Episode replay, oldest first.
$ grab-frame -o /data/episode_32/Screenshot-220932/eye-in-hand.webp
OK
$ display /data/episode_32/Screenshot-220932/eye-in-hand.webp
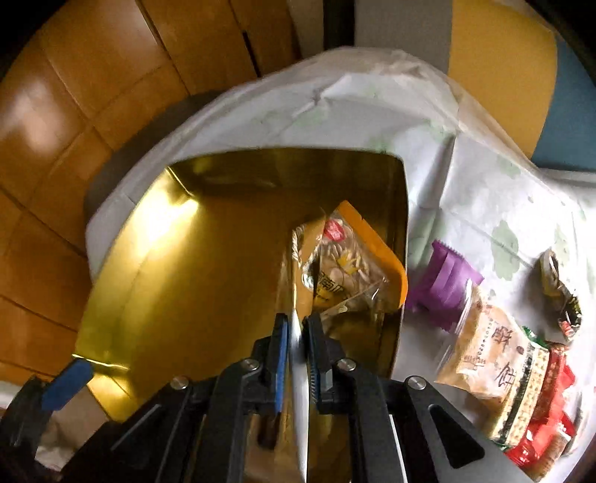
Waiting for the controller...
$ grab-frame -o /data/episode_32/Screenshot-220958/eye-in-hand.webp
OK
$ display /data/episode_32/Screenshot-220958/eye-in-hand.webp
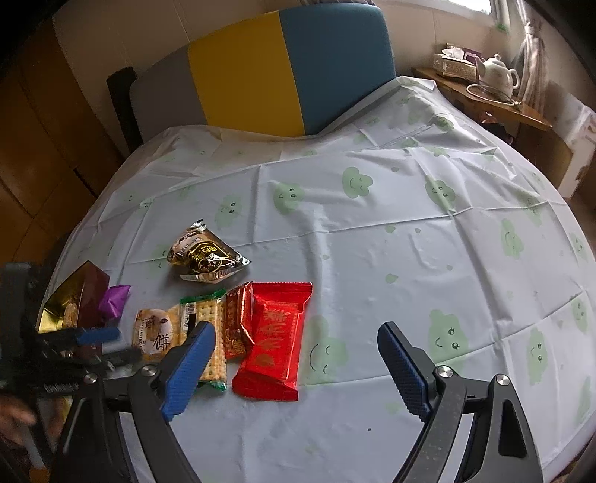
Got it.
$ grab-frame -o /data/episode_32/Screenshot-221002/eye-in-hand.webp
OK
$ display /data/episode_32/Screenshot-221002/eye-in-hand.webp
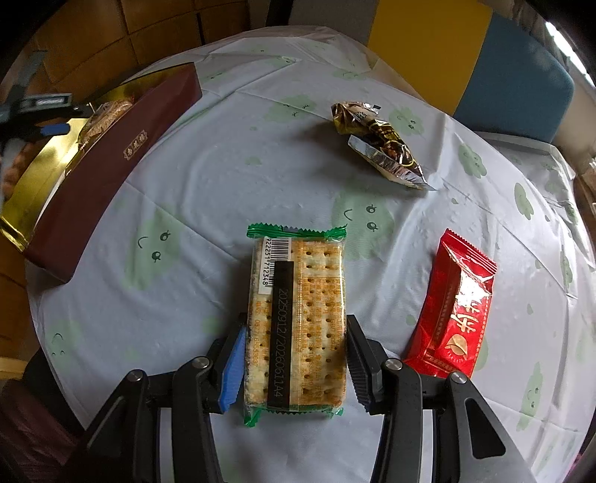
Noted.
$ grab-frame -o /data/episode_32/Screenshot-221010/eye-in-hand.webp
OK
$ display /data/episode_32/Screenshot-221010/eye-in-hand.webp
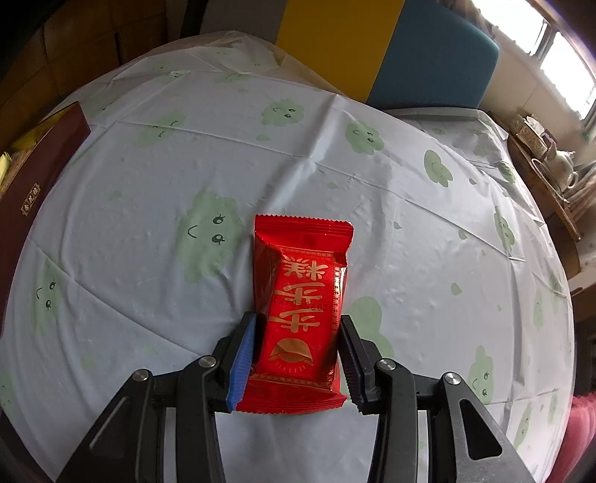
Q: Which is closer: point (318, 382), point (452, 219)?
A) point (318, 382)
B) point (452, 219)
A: A)
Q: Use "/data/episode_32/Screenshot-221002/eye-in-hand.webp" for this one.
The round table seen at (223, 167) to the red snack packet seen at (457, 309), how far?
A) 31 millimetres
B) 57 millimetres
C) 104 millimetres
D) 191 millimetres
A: D)
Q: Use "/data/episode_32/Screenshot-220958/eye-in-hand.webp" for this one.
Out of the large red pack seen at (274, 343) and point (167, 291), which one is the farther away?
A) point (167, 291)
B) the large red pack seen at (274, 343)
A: A)
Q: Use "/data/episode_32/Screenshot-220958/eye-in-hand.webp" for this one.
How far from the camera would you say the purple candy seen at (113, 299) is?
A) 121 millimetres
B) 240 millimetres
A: B)
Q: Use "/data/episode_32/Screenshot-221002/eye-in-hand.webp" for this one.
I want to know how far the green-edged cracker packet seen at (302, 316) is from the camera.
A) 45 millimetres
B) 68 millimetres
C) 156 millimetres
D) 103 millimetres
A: D)
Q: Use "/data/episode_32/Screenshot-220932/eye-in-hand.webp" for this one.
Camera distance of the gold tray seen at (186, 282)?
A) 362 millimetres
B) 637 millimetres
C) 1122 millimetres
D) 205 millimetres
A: D)
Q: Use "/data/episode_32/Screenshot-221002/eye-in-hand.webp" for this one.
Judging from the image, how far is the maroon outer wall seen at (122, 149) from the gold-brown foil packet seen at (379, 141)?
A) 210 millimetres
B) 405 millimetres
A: A)
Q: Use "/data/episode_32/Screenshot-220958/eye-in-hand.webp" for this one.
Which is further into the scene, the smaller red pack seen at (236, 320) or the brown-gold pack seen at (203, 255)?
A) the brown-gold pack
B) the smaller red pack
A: A)
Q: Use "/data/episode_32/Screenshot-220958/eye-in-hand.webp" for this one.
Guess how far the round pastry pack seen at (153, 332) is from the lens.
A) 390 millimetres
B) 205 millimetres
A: B)
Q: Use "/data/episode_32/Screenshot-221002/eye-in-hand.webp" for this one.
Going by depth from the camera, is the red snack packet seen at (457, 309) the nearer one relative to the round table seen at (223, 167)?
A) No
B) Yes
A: B)
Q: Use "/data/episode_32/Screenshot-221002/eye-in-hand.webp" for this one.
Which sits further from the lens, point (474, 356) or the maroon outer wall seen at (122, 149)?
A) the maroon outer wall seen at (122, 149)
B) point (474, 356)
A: A)
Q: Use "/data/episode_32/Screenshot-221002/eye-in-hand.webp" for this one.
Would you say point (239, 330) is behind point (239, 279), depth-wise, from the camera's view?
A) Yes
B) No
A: B)
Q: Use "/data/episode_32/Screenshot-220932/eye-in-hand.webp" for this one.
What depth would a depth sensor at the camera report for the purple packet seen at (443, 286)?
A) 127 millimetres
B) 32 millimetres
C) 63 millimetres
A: A)
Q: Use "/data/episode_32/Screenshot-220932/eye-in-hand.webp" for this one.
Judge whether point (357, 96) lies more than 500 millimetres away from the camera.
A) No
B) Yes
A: A)
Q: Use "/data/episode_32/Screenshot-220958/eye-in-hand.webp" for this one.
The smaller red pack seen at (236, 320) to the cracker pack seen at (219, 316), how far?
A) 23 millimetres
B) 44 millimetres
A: A)
